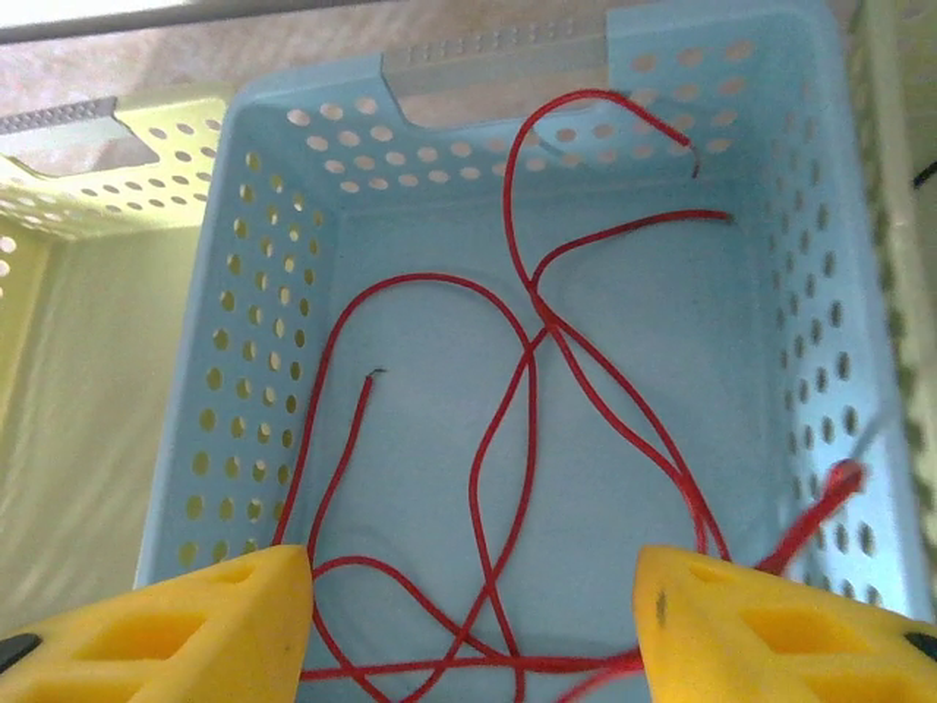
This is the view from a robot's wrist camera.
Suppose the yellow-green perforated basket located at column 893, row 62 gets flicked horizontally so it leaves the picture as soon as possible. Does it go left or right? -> right
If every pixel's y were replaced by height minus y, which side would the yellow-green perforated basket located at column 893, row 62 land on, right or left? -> right
